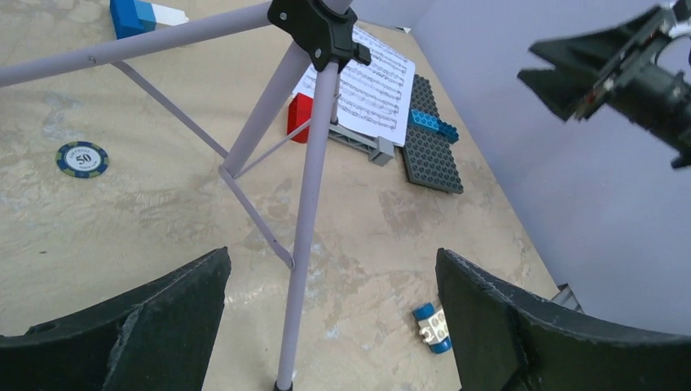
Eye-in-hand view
Measured from the camera, the spot at (455, 207) sits behind the spot at (359, 301) by 8.5 inches.
Comparing the spot at (477, 300) with the spot at (272, 261), the object at greater depth is the spot at (272, 261).
The spot at (272, 261) and the spot at (565, 159) are 24.9 inches apart.
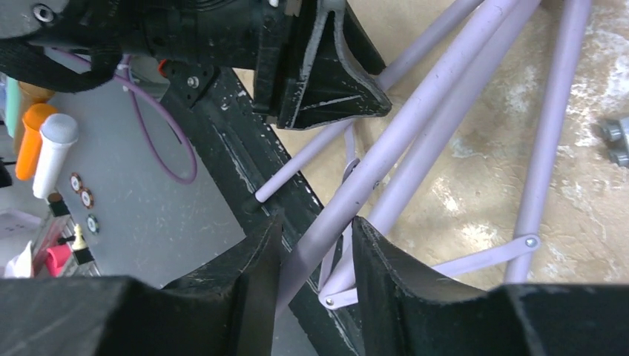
Measured from the camera, the spot at (590, 108) sits behind the spot at (324, 50) by 1.5 inches.
Comparing the spot at (207, 123) with the spot at (2, 113), the object at greater depth is the spot at (2, 113).
The spot at (342, 131) and the spot at (370, 341) are 8.8 inches apart.
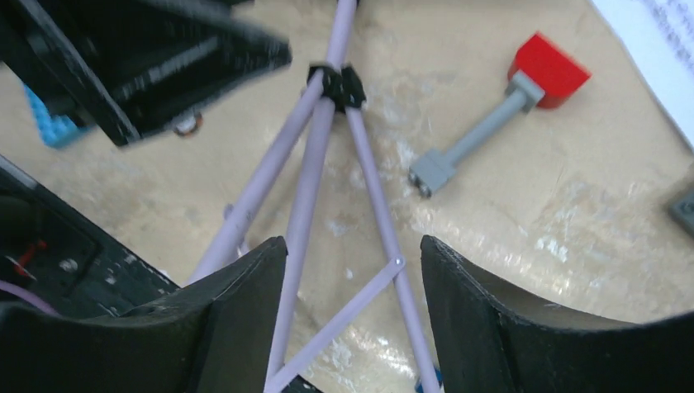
Comparing the spot at (187, 30) with the spot at (60, 195), the object at greater depth is the spot at (60, 195).
The spot at (125, 65) and the spot at (513, 40) are 13.9 inches apart.
